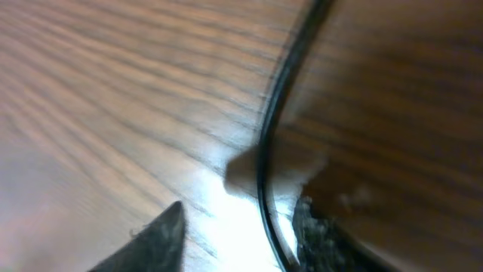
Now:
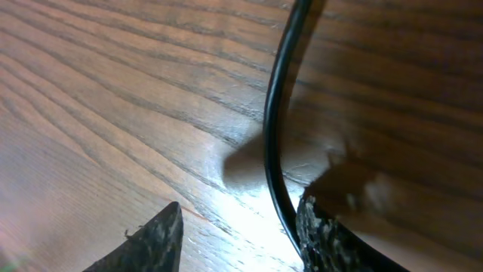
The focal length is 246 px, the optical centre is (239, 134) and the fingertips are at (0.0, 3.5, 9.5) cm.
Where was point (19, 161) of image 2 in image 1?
[17, 173]
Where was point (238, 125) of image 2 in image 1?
[226, 156]
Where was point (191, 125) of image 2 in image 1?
[184, 153]
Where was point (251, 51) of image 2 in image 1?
[239, 92]
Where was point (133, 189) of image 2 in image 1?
[126, 208]
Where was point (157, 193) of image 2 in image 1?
[149, 214]
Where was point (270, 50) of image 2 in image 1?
[256, 92]
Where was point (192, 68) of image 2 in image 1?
[186, 102]
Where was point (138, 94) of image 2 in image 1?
[136, 121]
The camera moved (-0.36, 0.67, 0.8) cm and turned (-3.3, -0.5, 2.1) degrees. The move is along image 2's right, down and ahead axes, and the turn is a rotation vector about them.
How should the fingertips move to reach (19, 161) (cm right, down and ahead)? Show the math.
Match in image 1: (17, 173)
Lens distortion: small
With the camera's turn undone = (17, 173) rotated by (3.3, 0.5, -2.1) degrees = (24, 166)
Disparity in x = 24 - 19 = 5 px, too small to triangulate
Depth ≈ 19.6 cm
Right of the camera ≈ -17.7 cm
Down from the camera ≈ 2.1 cm
Offset = (right, down, depth) - fingertips = (-17.7, 2.1, 19.6) - (0.0, 3.5, 9.5) = (-17.7, -1.4, 10.1) cm
Is that point where the fingertips would close? no
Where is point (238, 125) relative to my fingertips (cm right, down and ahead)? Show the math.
Match in image 1: (226, 156)
Lens distortion: small
With the camera's turn undone = (226, 156) rotated by (3.3, 0.5, -2.1) degrees = (229, 142)
Disparity in y = 142 - 125 = 17 px
Pixels from centre = 142 - 134 = 8 px
Depth = (focal length × move down - pixels from centre × move ahead) / disparity = (246 × 0.67 - 8 × 0.8) / 17 = (164.82 - 6.4) / 17 = 158.42 / 17 = 9.3 cm
Right of the camera = (x - centre x) × depth / focal length = (238 - 239) × 9.3 / 246 = 0.0 cm
Down from the camera = (y - centre y) × depth / focal length = (125 - 134) × 9.3 / 246 = -0.3 cm
Offset = (right, down, depth) - fingertips = (0.0, -0.3, 9.3) - (0.0, 3.5, 9.5) = (0.0, -3.8, -0.2) cm
Is that point where the fingertips would close? no
